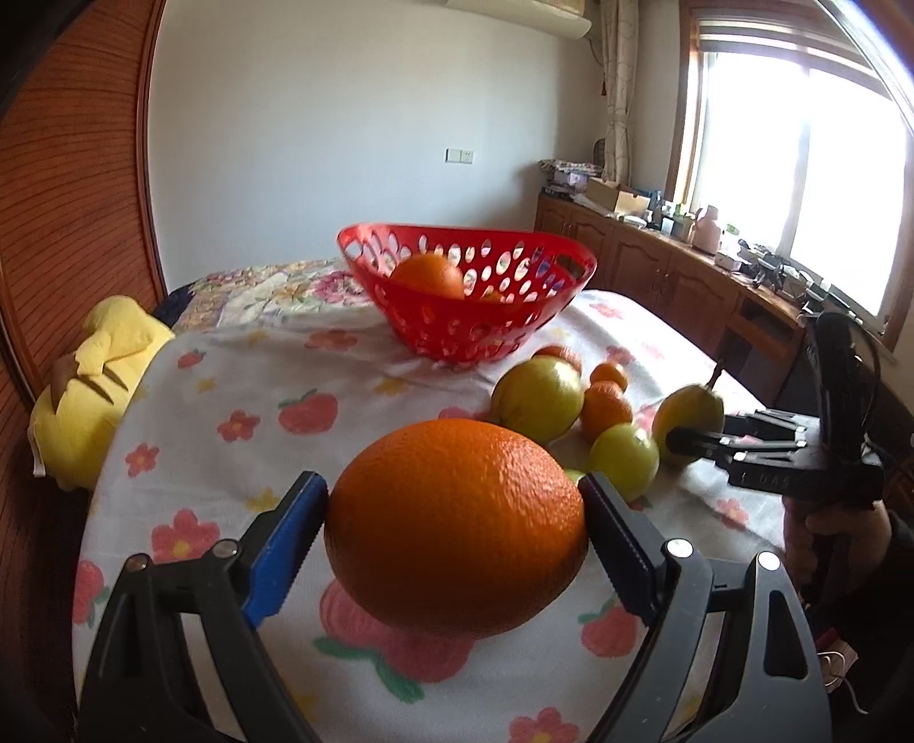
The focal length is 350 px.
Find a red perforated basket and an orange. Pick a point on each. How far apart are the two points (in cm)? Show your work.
Red perforated basket: pixel (466, 320), depth ≈ 25.7 cm
Orange: pixel (432, 275), depth ≈ 31.7 cm
Offset in the image plane ≈ 6.1 cm
Depth offset = 31.7 - 25.7 = 6.0 cm
Straight-line distance = sqrt(offset in the image plane^2 + depth offset^2) = sqrt(6.1^2 + 6.0^2) = 8.6 cm
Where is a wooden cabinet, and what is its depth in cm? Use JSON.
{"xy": [657, 263], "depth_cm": 133.7}
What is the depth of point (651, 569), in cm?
6.3
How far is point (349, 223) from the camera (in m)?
1.861
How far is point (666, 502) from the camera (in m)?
0.207
